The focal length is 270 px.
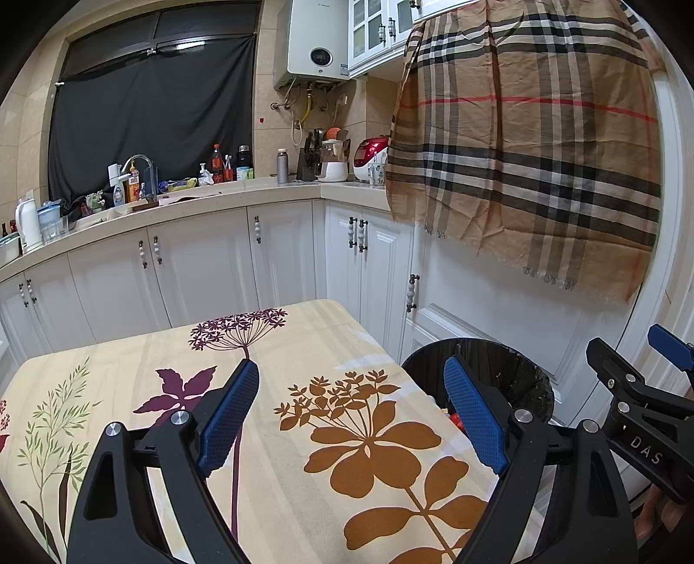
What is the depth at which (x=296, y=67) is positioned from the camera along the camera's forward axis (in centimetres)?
101.0

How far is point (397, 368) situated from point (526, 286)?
34.3cm

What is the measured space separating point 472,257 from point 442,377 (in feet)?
0.92

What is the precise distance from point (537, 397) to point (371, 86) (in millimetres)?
1588

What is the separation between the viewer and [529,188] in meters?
0.35

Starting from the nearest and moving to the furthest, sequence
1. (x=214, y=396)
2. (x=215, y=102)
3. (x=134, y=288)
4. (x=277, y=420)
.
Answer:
(x=214, y=396) < (x=277, y=420) < (x=134, y=288) < (x=215, y=102)

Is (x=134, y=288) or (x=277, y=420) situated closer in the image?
(x=277, y=420)

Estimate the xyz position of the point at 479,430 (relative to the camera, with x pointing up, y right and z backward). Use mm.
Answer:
(-48, 44, -75)

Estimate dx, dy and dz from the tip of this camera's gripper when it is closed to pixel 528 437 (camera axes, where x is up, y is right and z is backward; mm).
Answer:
(-9, 53, 74)

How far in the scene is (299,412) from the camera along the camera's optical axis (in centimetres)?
25.6

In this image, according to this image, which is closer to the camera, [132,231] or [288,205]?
[132,231]

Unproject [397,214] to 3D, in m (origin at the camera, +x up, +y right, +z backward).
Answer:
(0.188, 0.115, -0.624)

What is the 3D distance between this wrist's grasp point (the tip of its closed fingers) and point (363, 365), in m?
0.20

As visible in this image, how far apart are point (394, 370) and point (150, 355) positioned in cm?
36.4

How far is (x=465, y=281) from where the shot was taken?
597 millimetres

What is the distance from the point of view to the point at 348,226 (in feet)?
3.17

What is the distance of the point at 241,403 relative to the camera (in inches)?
3.62

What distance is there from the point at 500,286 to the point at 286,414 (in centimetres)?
48.9

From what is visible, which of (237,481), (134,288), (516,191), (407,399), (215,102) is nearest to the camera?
(237,481)

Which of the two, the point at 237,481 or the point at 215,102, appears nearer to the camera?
the point at 237,481

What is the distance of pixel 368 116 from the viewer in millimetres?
1250

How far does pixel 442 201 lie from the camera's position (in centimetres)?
53.5

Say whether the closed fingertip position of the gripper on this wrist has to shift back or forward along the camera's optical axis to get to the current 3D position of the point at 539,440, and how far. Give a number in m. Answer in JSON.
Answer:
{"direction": "back", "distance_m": 0.076}

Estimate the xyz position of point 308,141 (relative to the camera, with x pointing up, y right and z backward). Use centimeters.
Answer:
(83.9, -23.6, -130.8)

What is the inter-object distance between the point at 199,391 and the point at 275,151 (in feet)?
5.06

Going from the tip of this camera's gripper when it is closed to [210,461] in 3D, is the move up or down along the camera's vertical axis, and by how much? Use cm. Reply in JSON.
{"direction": "down", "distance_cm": 1.7}

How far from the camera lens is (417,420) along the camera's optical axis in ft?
0.81
